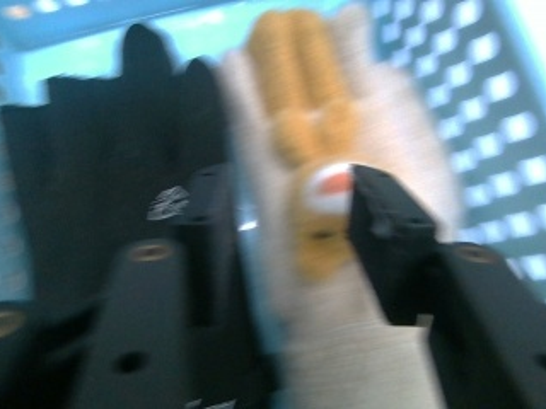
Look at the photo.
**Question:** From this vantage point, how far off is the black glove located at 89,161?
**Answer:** 15 cm

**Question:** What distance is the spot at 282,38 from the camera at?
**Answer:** 17 cm

